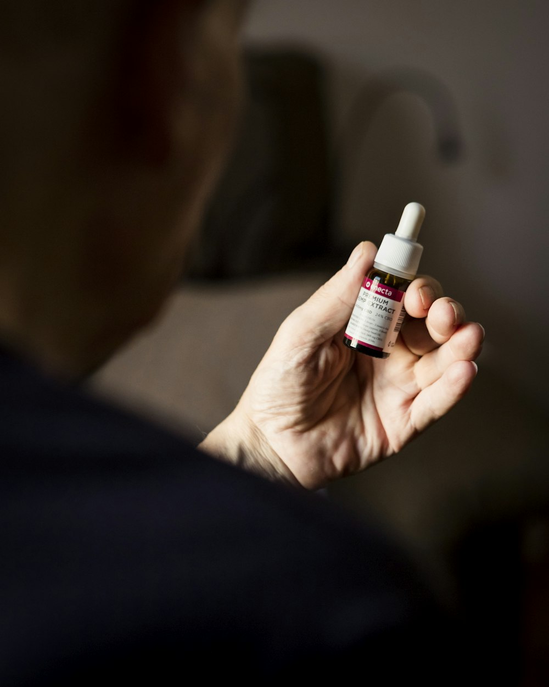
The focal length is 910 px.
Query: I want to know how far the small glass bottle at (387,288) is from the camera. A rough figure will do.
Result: 49 cm.
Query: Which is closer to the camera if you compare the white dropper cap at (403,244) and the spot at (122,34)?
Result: The spot at (122,34).
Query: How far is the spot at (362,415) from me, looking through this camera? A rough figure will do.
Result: 56 cm.
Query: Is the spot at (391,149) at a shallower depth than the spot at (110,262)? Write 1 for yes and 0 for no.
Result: 0
